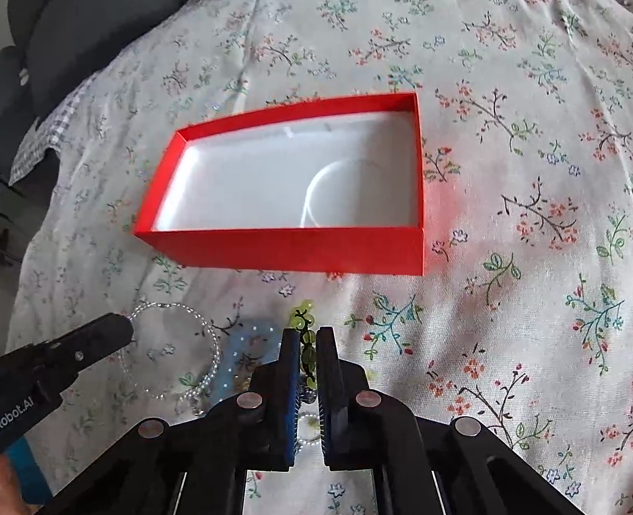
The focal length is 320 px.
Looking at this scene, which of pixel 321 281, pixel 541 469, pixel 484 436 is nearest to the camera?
pixel 484 436

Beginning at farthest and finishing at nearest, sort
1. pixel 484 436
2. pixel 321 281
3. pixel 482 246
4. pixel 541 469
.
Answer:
pixel 321 281
pixel 482 246
pixel 541 469
pixel 484 436

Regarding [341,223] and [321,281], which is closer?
[341,223]

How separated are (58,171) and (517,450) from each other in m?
0.835

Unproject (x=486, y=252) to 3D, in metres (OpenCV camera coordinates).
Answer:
(0.098, -0.003, 0.166)

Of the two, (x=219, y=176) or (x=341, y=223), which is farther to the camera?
(x=219, y=176)

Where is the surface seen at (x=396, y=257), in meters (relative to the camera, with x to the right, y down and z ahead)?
(0.041, 0.000, 0.159)

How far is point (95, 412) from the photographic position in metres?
0.205

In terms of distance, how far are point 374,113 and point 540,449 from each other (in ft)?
0.708

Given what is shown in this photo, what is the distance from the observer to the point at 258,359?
188 mm

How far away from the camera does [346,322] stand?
0.589ft

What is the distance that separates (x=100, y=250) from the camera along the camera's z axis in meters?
0.281

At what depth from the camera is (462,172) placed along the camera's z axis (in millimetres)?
191

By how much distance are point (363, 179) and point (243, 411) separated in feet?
0.454

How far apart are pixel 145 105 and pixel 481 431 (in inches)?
19.62

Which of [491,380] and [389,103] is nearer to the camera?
[491,380]

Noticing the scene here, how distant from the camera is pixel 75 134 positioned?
1.653 feet

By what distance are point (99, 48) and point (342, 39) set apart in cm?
72.3

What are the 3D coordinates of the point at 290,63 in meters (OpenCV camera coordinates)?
(-0.025, -0.195, 0.279)

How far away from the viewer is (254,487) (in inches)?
6.05

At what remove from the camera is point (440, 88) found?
0.217 m

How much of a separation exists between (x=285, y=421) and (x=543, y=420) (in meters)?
0.143

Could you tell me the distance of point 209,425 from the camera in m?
0.069
